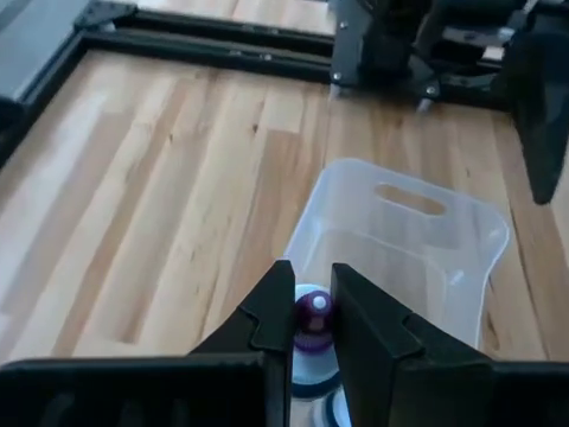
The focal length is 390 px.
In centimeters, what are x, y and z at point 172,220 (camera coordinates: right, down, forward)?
(-10.2, 0.6, 35.2)

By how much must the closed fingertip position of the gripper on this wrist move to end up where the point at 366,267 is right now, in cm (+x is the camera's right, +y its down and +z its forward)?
(6.1, 2.7, 22.5)

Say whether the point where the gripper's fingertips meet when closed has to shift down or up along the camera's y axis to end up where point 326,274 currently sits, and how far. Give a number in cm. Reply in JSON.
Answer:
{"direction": "down", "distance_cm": 3.2}

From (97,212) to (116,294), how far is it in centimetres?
8.6

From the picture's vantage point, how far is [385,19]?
1.305 feet

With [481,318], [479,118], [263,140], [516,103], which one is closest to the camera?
[516,103]

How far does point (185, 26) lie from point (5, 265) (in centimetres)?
36.5

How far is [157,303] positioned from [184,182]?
0.12 metres

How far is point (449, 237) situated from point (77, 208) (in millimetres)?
346

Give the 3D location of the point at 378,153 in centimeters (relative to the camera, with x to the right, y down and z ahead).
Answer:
(10.1, -6.4, 41.1)

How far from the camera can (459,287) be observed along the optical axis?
1.079ft

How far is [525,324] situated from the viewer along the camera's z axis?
0.31m

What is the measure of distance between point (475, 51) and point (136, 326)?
30.5 centimetres

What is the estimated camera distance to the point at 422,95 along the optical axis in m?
0.45

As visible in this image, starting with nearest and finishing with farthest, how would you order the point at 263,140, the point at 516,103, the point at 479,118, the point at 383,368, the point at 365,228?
1. the point at 383,368
2. the point at 516,103
3. the point at 365,228
4. the point at 263,140
5. the point at 479,118

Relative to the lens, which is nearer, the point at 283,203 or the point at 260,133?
the point at 283,203

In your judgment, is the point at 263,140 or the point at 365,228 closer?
the point at 365,228

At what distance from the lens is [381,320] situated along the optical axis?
2.84 inches

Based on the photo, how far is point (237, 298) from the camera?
1.028 ft

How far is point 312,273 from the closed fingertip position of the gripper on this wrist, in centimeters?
22.2

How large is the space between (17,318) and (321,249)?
25.0 centimetres

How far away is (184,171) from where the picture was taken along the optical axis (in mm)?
384

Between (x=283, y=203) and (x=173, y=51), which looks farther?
(x=173, y=51)

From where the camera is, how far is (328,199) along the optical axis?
1.224ft

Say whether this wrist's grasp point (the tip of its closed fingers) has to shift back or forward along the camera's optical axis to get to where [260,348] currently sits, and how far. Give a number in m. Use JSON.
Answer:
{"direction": "back", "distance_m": 0.049}

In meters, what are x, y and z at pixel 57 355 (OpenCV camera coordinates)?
(-0.168, 0.105, 0.281)

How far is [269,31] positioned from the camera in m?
0.51
